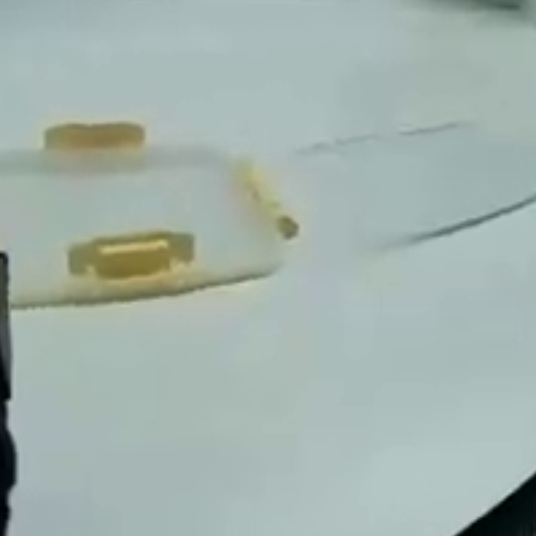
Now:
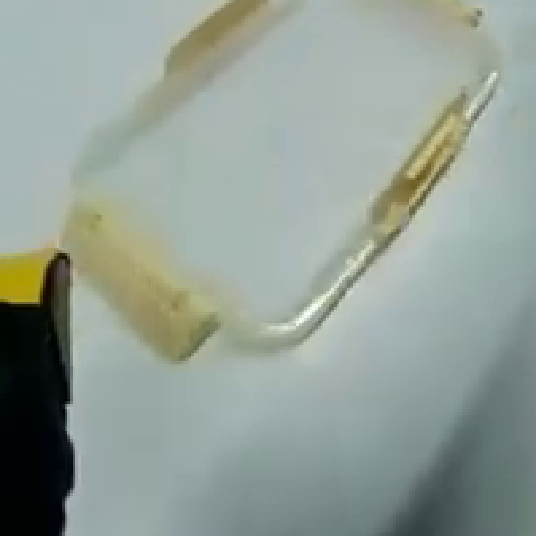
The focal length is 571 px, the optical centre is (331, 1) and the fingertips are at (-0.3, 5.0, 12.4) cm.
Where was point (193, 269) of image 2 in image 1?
out of view
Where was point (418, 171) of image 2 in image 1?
[117, 256]
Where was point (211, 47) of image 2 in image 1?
[83, 149]
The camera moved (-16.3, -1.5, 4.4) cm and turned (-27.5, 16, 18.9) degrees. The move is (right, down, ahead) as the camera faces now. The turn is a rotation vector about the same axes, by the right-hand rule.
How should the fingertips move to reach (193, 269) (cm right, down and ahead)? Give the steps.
In image 1: out of view, so can't triangulate
Depth by eye ~ 17.8 cm
Right of the camera ~ -4.8 cm
Down from the camera ~ 9.3 cm
Offset = (right, down, depth) - fingertips = (-4.8, 9.3, 17.8) - (-0.3, 5.0, 12.4) = (-4.5, 4.3, 5.4) cm
Would closing now pinch that exact spot? no
